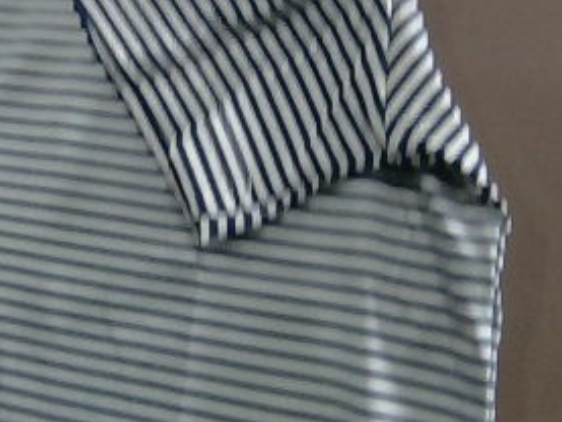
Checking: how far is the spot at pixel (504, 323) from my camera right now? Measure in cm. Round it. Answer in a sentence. Relative to the camera, the spot at pixel (504, 323) sits at a depth of 32 centimeters.
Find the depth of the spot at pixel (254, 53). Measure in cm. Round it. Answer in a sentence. In camera coordinates, the spot at pixel (254, 53) has a depth of 34 centimeters.
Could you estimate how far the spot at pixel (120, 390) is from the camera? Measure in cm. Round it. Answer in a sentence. The spot at pixel (120, 390) sits 33 centimeters from the camera.
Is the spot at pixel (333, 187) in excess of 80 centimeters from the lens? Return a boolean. false
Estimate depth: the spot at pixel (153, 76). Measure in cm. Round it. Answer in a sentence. Looking through the camera, the spot at pixel (153, 76) is about 34 centimeters away.
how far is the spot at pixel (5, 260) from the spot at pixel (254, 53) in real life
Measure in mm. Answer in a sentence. As the crow flies, the spot at pixel (254, 53) to the spot at pixel (5, 260) is 121 millimeters.
